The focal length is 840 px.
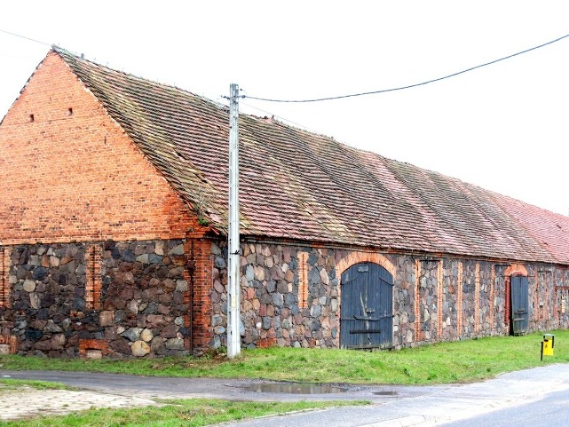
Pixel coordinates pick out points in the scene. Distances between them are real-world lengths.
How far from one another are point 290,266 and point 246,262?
186 cm

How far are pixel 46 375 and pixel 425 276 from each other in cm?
1405

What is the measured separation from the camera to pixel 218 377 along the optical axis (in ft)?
56.9

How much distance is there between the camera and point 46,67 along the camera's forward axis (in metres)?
22.0

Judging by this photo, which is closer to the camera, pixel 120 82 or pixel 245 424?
pixel 245 424

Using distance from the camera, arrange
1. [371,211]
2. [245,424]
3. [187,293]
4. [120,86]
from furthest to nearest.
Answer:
[371,211], [120,86], [187,293], [245,424]

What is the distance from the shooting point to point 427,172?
41.2m

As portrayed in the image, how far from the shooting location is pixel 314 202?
81.9ft

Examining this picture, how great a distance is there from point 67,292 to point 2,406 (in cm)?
862

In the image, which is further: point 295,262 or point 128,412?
point 295,262

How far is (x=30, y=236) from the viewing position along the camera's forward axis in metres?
21.8

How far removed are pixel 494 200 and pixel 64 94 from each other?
31033 millimetres

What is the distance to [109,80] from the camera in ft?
75.3

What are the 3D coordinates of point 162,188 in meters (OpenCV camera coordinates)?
(-2.86, -0.58, 19.71)

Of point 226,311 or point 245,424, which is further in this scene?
point 226,311

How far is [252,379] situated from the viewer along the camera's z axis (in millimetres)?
17224

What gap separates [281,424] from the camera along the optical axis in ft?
37.8

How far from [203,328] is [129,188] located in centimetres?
390

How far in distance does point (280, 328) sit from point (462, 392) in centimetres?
648

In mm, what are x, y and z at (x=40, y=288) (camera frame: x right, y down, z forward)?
(-6228, 1903, 21483)

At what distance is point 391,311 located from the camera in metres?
25.8

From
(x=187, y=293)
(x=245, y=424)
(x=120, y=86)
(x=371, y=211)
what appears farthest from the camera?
(x=371, y=211)

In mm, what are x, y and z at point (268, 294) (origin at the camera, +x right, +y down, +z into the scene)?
(-399, 2024, 20953)
